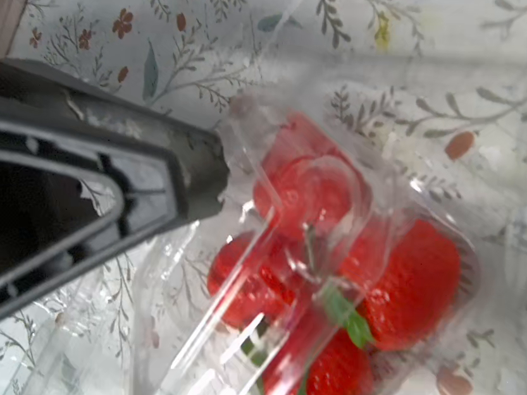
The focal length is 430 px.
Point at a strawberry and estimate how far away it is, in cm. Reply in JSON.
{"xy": [405, 304], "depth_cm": 12.7}
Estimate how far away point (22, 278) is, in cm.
10.3
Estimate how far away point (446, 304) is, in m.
0.134
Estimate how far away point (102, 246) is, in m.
0.100
